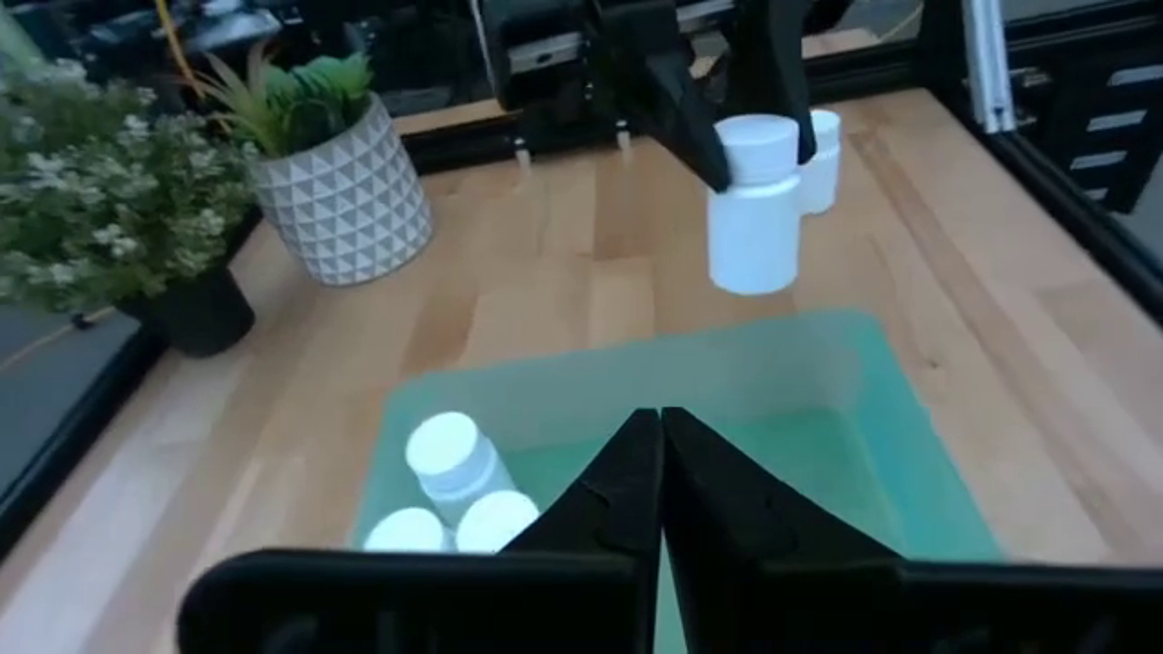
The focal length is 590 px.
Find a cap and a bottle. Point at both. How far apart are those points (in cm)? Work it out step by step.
Cap: at (756, 135), depth ~ 24.4 cm
Bottle: at (753, 211), depth ~ 25.2 cm
Gap in the image plane ~ 3.0 cm
Depth gap = 25.2 - 24.4 = 0.8 cm
Straight-line distance = sqrt(gap in the image plane**2 + depth gap**2) = sqrt(3.0**2 + 0.8**2) = 3.1 cm
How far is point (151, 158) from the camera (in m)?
0.389
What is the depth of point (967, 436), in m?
0.308
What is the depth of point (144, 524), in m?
0.376
